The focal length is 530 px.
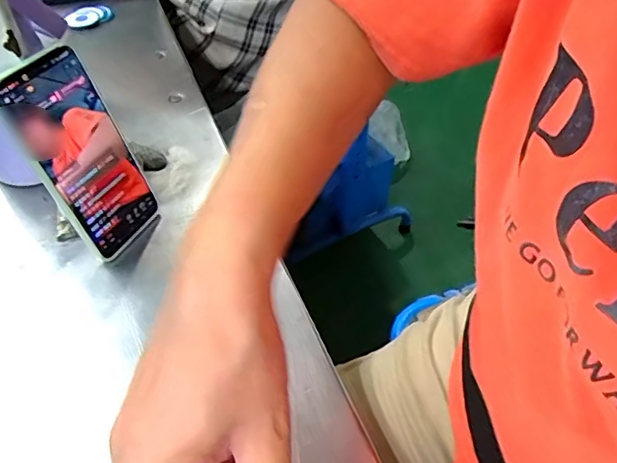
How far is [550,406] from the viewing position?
21.8cm

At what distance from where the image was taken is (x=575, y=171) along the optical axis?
0.526 feet

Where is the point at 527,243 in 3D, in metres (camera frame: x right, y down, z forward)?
(0.080, 0.004, 0.195)

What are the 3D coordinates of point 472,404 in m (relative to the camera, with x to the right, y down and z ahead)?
(0.102, 0.107, 0.332)

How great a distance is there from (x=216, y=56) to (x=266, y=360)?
0.788 metres

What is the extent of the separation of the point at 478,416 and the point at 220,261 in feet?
0.679

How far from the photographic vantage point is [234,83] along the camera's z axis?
93.1 cm

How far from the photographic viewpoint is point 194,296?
0.661 ft

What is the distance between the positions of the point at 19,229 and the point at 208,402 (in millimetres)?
371

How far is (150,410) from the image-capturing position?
0.189 m

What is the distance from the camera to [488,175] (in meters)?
0.242

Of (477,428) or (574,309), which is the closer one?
(574,309)

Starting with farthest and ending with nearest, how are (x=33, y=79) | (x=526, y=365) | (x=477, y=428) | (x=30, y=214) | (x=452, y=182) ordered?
(x=452, y=182) > (x=30, y=214) > (x=33, y=79) > (x=477, y=428) > (x=526, y=365)

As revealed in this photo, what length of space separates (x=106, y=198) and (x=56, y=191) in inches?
1.75

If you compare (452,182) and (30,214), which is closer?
(30,214)

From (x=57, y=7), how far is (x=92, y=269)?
0.504 meters

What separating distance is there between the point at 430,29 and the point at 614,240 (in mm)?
128

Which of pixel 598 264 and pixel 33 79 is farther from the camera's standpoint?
pixel 33 79

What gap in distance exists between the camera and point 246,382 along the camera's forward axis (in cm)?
19.4

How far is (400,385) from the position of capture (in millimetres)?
404

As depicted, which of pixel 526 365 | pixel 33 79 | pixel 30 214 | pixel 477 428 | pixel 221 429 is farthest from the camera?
pixel 30 214

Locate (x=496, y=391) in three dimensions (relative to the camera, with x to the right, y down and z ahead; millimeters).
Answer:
(88, 75, 251)

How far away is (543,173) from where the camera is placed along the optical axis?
178mm
